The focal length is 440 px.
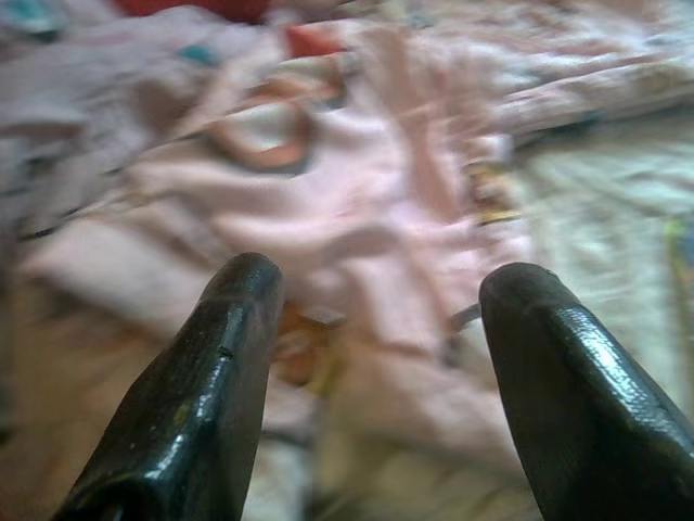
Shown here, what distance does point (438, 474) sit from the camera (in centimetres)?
23.0

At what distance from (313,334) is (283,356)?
0.020 meters

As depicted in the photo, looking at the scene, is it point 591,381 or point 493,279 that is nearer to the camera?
point 591,381

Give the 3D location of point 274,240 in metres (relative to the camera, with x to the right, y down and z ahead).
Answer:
(-0.041, -0.009, 0.236)

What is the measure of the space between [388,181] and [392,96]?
113 mm

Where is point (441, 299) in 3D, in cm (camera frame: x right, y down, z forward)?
(5.6, 2.5, 26.5)

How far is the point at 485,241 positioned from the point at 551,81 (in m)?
0.233

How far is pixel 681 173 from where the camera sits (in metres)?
0.424

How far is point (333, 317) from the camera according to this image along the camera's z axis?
0.803 ft

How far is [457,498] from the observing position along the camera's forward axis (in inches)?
8.97

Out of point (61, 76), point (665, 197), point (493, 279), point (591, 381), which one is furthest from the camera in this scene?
point (665, 197)

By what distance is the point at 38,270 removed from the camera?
182mm

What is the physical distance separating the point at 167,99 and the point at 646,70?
18.84 inches

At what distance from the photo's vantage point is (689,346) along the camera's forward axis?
268 mm

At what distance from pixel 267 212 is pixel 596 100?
0.381 metres

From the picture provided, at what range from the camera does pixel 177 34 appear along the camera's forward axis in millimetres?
379

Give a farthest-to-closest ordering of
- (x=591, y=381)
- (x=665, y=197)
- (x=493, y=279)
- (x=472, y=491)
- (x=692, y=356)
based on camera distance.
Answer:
(x=665, y=197), (x=692, y=356), (x=472, y=491), (x=493, y=279), (x=591, y=381)

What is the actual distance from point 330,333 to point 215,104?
0.175 meters

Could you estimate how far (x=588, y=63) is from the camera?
18.03 inches

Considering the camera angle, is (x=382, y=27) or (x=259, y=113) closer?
(x=259, y=113)

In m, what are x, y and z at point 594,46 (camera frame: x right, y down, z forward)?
(0.347, -0.299, 0.611)

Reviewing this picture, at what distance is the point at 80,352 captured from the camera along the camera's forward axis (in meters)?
0.205
